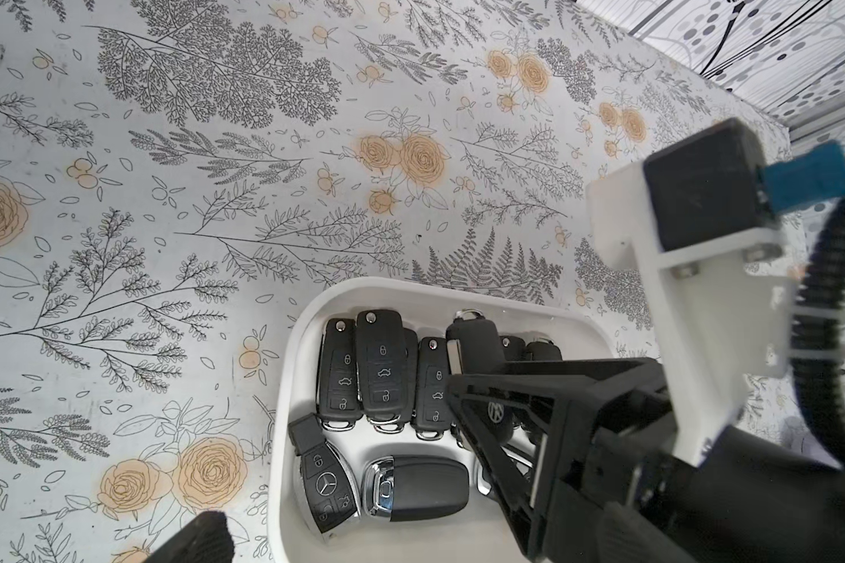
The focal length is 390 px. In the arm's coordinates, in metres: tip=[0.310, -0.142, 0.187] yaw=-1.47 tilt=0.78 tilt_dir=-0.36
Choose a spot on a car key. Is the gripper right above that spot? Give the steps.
Car key: at (339, 405)
Going straight down, the gripper lands at: (303, 447)
Error right in the picture ≈ 0.022 m
Error up in the picture ≈ 0.024 m
Picture right, in the arm's axes = (cos(yaw), sin(yaw)) = (cos(-1.47), sin(-1.47)) = (0.101, -0.995)
Picture up, in the arm's axes = (-sin(yaw), cos(yaw)) = (0.995, 0.101)
Move = error right × picture right + error up × picture up = 0.022 × (0.101, -0.995) + 0.024 × (0.995, 0.101) = (0.026, -0.019) m
New position = tip + move = (0.310, -0.142) + (0.026, -0.019) = (0.336, -0.161) m
Distance to move = √(0.026² + (-0.019)²) = 0.032 m
Lined up (within 0.02 m)? 0.032 ≥ 0.02, so no
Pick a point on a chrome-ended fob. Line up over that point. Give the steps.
Chrome-ended fob: at (415, 486)
Going straight down, the gripper lands at: (303, 447)
Error right in the picture ≈ 0.077 m
Error up in the picture ≈ -0.028 m
Picture right, in the arm's axes = (cos(yaw), sin(yaw)) = (cos(-1.47), sin(-1.47)) = (0.101, -0.995)
Picture up, in the arm's axes = (-sin(yaw), cos(yaw)) = (0.995, 0.101)
Move = error right × picture right + error up × picture up = 0.077 × (0.101, -0.995) + (-0.028) × (0.995, 0.101) = (-0.020, -0.079) m
New position = tip + move = (0.310, -0.142) + (-0.020, -0.079) = (0.290, -0.221) m
Distance to move = √((-0.020)² + (-0.079)²) = 0.081 m
Lined up before moving (within 0.02 m)? 0.081 ≥ 0.02, so no
